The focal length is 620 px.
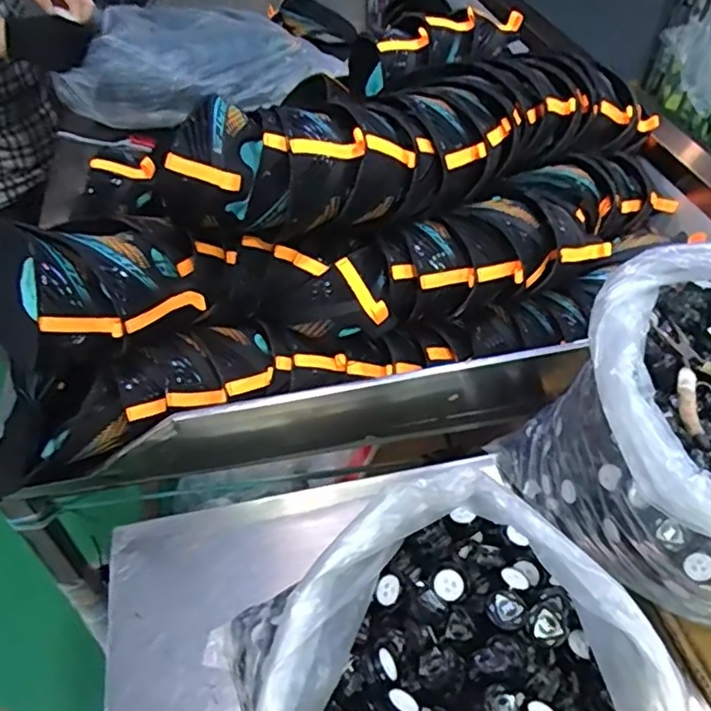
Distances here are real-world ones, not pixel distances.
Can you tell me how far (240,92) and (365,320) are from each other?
73.6 centimetres

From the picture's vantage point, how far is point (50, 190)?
112.7cm

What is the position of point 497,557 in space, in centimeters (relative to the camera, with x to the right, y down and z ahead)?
(10.3, 14.7, 45.6)

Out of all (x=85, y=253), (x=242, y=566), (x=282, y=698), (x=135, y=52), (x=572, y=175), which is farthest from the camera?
(x=135, y=52)

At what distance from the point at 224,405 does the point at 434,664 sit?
0.977 ft

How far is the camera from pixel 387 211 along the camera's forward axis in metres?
0.587

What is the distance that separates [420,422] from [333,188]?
0.286 metres

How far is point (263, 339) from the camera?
654mm

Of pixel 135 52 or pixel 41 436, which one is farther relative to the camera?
pixel 135 52

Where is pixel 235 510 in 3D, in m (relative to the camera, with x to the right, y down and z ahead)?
(-0.122, 0.156, 0.637)

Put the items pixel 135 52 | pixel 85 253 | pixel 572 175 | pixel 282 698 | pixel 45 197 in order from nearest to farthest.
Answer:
pixel 282 698
pixel 85 253
pixel 572 175
pixel 135 52
pixel 45 197

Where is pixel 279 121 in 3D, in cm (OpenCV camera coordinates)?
(-7.1, -21.8, 57.5)

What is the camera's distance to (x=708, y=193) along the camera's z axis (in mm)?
823

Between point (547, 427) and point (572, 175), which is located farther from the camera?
point (572, 175)

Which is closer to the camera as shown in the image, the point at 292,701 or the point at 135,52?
the point at 292,701

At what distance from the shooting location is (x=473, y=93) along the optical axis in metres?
0.617

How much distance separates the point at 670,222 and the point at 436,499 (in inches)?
23.64

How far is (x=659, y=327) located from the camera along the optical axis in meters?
0.549

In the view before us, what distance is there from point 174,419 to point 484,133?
39.8 centimetres

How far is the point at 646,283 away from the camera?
0.529 meters

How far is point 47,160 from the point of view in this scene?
109.7 centimetres

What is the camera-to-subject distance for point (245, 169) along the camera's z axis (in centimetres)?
55.1

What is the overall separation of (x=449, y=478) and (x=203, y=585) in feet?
0.929
